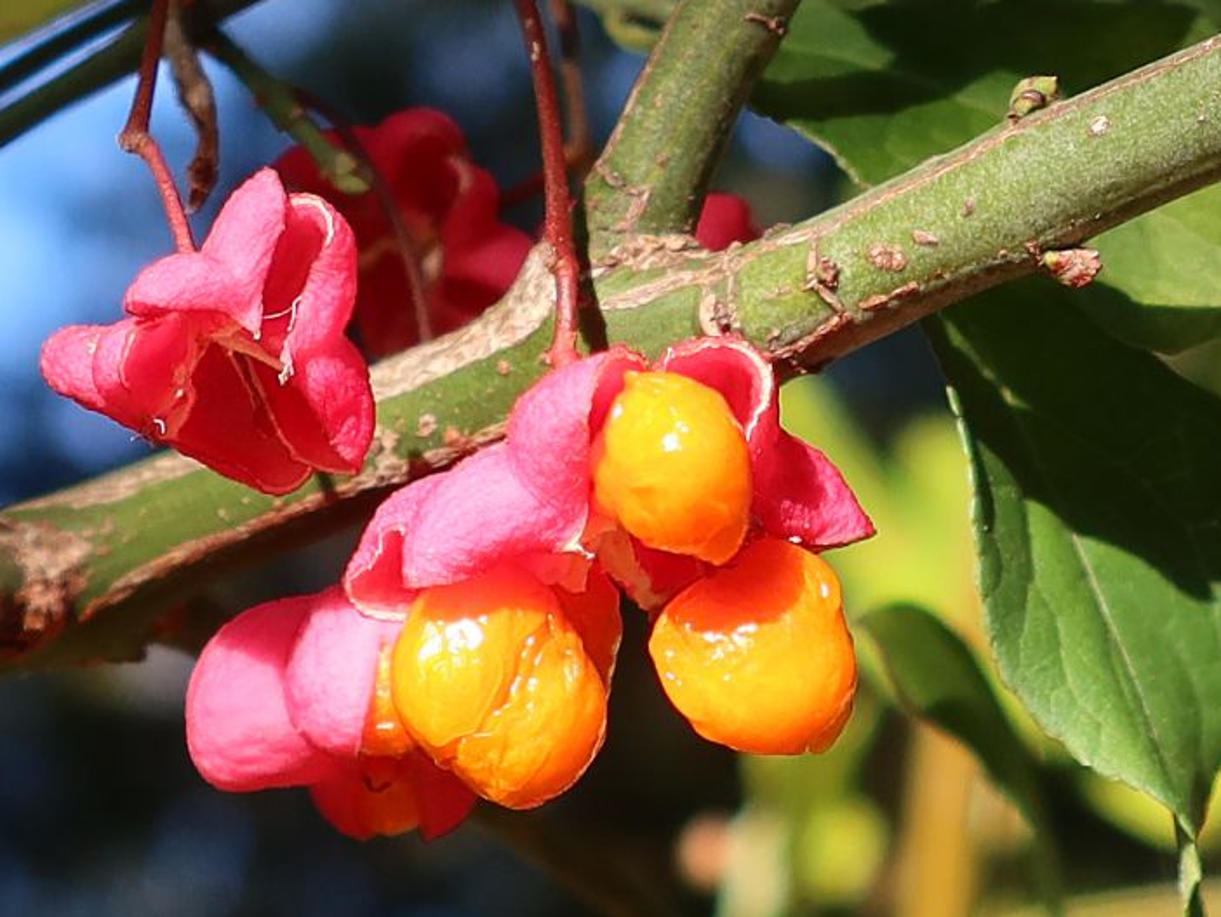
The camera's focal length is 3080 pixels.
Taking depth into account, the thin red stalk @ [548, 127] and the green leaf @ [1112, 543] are 2.8 cm apart.
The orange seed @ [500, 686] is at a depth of 9.1 cm.
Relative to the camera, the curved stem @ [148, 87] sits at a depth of 10.1 cm.
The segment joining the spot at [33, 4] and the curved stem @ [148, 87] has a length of 3.2 cm.
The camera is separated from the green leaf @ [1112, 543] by 10.9 cm.
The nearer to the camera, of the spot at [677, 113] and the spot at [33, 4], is the spot at [677, 113].
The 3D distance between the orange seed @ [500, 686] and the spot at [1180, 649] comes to 3.1 cm.
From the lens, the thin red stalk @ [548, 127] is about 9.7 cm away.
